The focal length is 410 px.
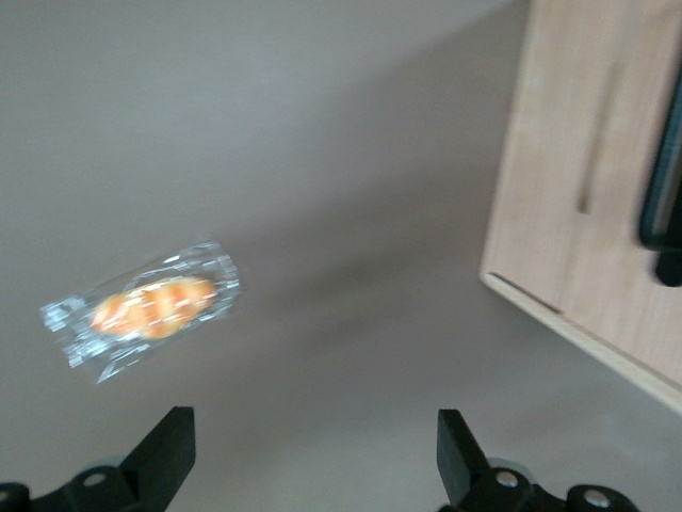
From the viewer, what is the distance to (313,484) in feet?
1.808

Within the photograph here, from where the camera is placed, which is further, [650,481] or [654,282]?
[650,481]

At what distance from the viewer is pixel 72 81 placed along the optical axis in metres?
0.403

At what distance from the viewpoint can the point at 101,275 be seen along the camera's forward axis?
450 mm

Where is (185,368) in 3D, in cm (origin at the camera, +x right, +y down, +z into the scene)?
(-18.6, 12.6, 48.5)

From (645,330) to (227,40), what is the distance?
1.497 feet

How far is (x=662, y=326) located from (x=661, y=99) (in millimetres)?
166

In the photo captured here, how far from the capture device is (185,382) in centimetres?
48.9

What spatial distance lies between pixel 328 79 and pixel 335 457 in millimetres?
465

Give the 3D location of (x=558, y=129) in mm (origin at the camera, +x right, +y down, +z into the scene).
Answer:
(209, -128, 399)

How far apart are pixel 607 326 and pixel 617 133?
0.160m

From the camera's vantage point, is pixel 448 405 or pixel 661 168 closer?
pixel 661 168

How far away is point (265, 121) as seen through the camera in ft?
1.439

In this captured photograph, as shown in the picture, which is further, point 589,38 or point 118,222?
point 118,222

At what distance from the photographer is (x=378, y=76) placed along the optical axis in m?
0.444

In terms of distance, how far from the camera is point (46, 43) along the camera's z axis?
39.2 cm

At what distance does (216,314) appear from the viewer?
473mm

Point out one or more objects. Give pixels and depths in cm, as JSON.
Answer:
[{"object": "roll", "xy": [150, 308], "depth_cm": 45.7}]
